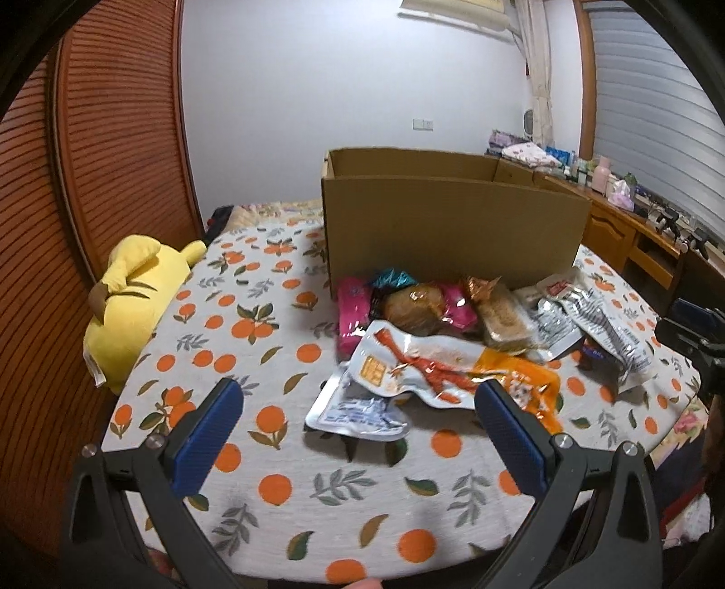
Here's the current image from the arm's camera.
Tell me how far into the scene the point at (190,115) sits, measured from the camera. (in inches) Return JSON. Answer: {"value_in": 58.2}
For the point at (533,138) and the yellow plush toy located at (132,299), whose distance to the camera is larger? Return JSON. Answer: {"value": "point at (533,138)"}
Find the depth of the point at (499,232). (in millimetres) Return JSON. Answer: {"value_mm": 245}
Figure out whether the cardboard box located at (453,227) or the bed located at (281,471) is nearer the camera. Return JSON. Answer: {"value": "bed"}
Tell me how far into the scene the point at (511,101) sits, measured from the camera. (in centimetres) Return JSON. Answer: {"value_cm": 170.4}
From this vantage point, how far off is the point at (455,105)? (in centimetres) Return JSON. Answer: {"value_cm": 174.6}
